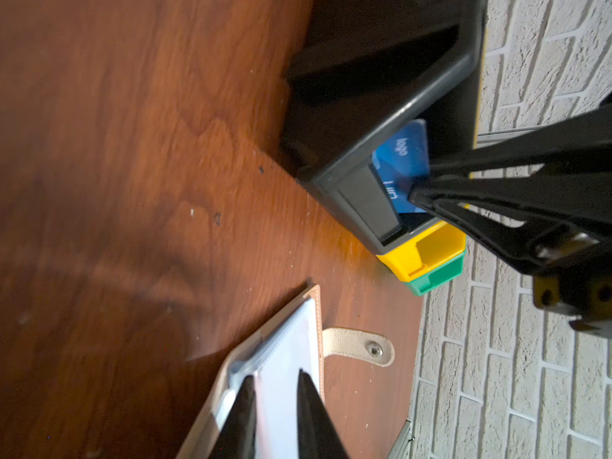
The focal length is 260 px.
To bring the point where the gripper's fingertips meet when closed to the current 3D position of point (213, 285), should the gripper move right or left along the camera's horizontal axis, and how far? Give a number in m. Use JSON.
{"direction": "left", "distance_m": 0.027}

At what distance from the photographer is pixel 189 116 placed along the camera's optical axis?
0.090 m

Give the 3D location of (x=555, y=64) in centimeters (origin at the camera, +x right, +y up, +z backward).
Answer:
(48.0, 29.8, -56.8)

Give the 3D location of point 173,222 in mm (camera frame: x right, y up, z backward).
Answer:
(-47, 2, -86)

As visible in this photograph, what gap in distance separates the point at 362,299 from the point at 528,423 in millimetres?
664

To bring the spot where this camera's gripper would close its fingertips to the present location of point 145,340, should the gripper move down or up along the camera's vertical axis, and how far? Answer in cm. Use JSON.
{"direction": "up", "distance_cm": 2.0}

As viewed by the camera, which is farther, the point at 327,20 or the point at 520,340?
the point at 520,340

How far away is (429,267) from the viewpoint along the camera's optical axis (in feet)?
0.948

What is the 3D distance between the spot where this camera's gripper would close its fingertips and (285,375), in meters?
0.044

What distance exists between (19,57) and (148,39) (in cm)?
3.5

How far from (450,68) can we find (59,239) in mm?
124

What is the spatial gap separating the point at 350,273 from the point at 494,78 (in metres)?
0.626

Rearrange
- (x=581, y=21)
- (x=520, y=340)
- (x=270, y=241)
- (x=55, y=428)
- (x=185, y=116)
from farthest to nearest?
(x=520, y=340) > (x=581, y=21) > (x=270, y=241) > (x=185, y=116) > (x=55, y=428)

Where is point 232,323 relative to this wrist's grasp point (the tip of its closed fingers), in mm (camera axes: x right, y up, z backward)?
(-22, 14, -21)

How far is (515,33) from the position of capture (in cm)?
51.6

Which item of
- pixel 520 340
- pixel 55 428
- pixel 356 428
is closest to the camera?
pixel 55 428

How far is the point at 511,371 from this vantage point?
2.187 ft

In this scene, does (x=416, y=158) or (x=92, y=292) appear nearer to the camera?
(x=92, y=292)

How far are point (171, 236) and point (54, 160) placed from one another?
0.120ft

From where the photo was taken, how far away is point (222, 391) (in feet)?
0.330

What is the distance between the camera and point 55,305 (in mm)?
58

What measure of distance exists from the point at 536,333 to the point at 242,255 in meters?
0.823

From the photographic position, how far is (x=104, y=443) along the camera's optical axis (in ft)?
0.225

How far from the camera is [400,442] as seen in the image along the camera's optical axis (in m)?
0.587

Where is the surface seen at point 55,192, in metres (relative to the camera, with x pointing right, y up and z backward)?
(-0.063, 0.009, -0.058)

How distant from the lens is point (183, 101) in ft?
0.288

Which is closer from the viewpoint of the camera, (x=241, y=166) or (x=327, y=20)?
(x=241, y=166)
